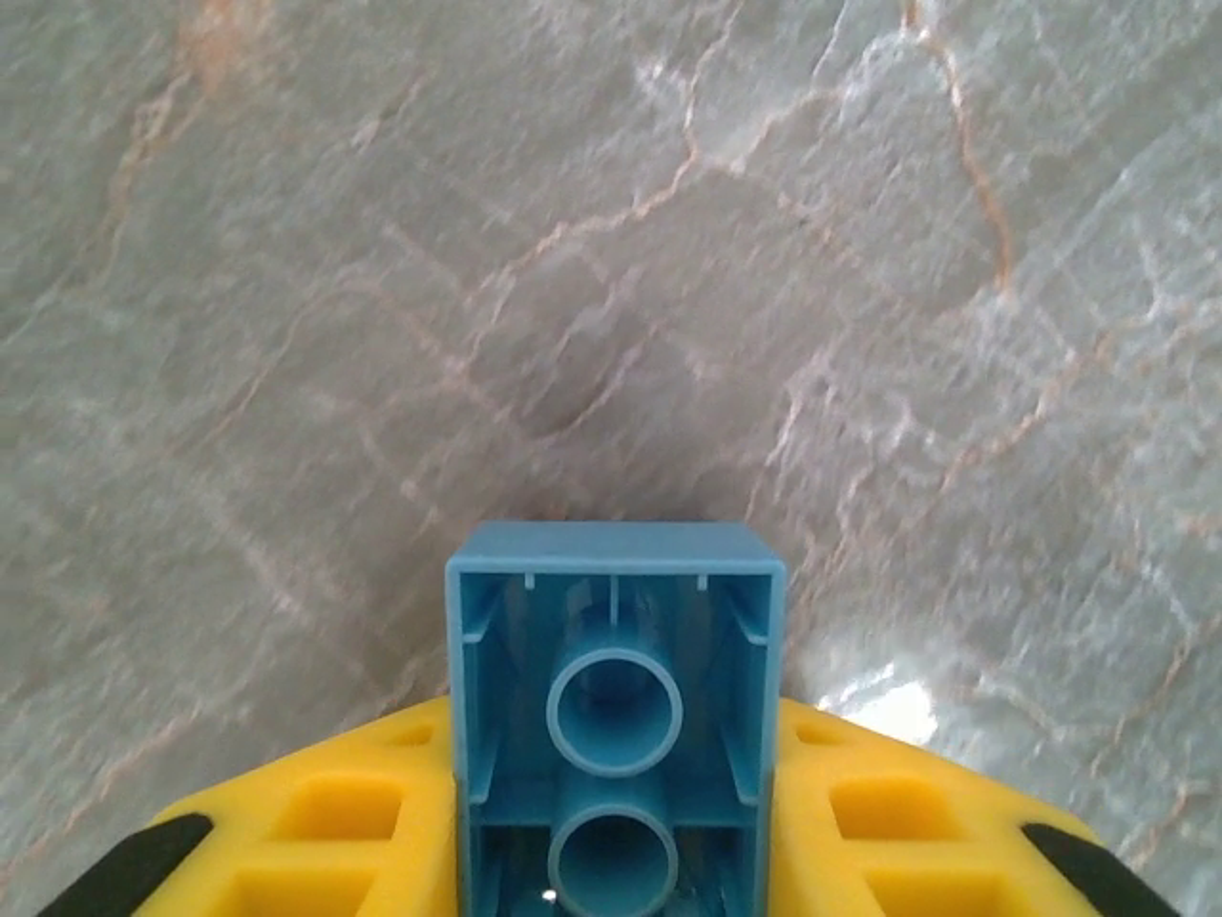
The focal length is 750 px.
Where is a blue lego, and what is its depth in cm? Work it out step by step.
Pixel: (617, 644)
Edges: (455, 719), (776, 719)
Size in the image = 776 - 455 = 321 px
Real size: about 3.0 cm
Depth = focal length * real size / size in the image = 750 * 3.0 / 321 = 7.0 cm
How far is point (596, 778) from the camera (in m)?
0.075
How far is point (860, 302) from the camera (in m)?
0.096
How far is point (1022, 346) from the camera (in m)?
0.097
